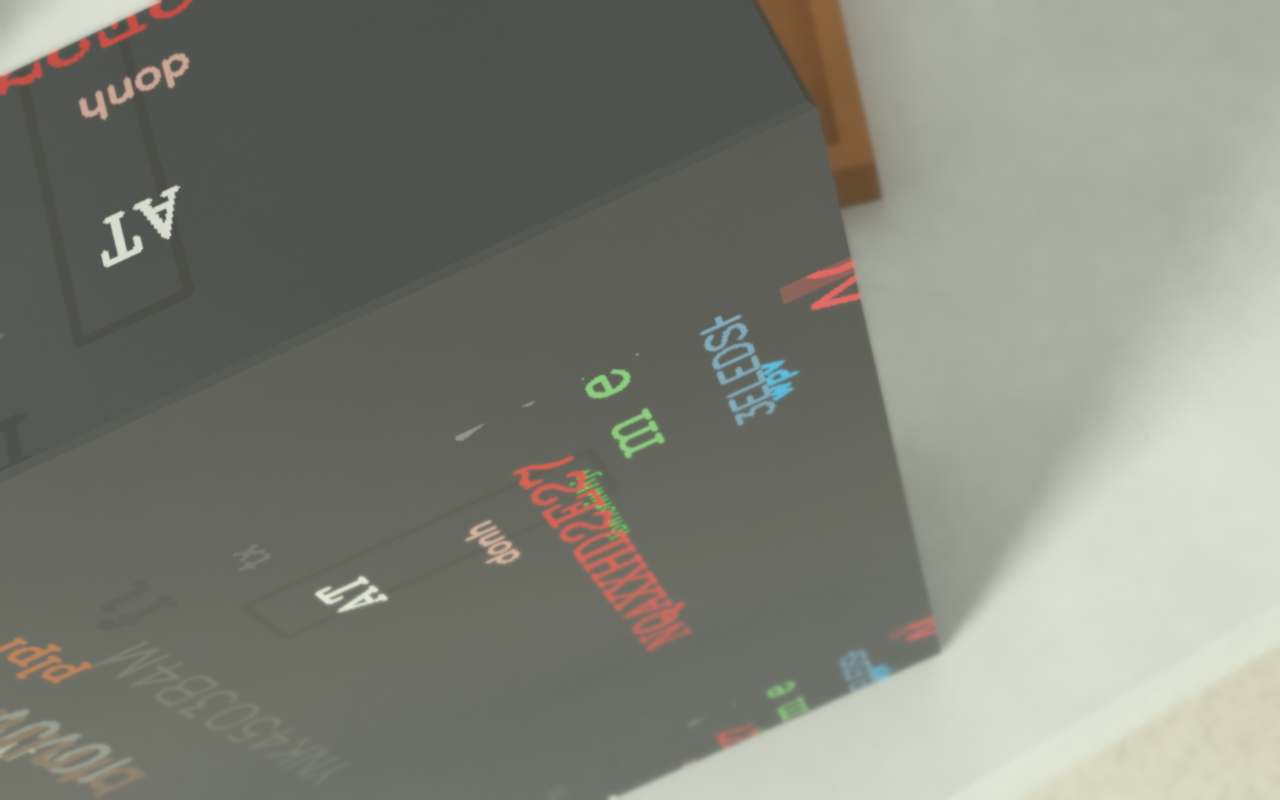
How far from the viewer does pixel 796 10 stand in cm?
43.7

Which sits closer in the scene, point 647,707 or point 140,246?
point 140,246

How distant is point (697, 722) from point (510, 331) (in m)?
0.164

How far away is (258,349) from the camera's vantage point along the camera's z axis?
17.6 cm

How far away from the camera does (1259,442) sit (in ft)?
1.167

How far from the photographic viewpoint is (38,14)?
0.513 metres

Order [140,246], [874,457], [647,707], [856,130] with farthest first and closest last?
1. [856,130]
2. [647,707]
3. [874,457]
4. [140,246]

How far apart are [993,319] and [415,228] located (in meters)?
0.235

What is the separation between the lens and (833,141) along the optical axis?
1.361 ft

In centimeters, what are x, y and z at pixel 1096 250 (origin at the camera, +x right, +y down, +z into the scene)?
(11.2, -3.7, 38.6)

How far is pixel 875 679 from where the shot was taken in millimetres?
350

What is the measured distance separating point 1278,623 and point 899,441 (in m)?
0.092

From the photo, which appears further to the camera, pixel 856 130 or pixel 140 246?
pixel 856 130

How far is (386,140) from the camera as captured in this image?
0.185 metres

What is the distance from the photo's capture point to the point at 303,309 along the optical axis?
0.580 feet

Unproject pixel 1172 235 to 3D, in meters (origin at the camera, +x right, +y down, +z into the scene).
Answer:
(0.129, -0.040, 0.383)

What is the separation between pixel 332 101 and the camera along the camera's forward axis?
0.622 ft

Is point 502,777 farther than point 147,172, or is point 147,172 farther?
point 502,777

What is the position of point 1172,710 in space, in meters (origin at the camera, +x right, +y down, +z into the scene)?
(0.411, 0.239, 1.216)

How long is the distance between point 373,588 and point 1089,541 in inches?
7.40

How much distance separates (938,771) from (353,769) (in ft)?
0.425

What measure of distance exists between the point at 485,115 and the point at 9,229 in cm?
6.1

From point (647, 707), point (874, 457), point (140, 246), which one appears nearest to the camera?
point (140, 246)
